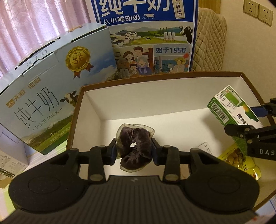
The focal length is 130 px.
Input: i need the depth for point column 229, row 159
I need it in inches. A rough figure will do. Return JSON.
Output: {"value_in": 8}
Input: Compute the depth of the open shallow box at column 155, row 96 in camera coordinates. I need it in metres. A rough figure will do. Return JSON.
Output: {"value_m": 0.25}
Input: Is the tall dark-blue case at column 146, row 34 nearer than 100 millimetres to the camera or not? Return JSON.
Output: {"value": false}
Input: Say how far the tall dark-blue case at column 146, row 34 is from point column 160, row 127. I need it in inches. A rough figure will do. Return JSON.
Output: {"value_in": 8}
